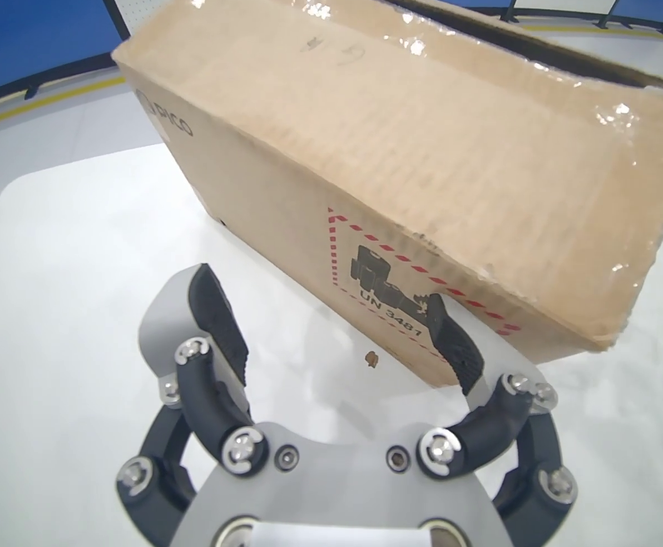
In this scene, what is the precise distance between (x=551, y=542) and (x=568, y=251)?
24.1 cm

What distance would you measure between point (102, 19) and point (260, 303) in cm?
224.3

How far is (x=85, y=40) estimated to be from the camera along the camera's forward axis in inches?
56.23

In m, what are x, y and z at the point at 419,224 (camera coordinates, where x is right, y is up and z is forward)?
(0.033, 0.018, 0.099)

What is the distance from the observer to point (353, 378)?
0.751 ft

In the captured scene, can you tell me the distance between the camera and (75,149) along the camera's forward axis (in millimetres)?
1279

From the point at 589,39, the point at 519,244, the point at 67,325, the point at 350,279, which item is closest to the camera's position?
the point at 519,244

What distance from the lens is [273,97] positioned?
124mm

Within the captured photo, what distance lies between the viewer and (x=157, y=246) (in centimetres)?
29.4

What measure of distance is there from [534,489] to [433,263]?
7.2 cm

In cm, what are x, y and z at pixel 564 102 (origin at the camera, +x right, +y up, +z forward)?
(10.6, 7.9, 10.8)

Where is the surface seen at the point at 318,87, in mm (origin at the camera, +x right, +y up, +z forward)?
(-6, 88, 123)

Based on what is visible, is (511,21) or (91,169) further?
(511,21)

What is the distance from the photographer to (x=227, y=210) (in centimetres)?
23.6

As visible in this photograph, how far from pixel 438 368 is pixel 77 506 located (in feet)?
0.962

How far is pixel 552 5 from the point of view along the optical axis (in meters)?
1.967

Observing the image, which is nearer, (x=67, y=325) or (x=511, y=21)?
(x=67, y=325)

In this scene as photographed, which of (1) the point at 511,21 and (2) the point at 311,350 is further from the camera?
(1) the point at 511,21

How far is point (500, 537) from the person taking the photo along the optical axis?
1.81 inches

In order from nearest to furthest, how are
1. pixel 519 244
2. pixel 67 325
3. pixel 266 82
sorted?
pixel 519 244, pixel 266 82, pixel 67 325

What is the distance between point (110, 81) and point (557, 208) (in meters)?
2.355

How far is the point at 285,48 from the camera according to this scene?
0.433 ft

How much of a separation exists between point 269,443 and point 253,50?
17.4 cm
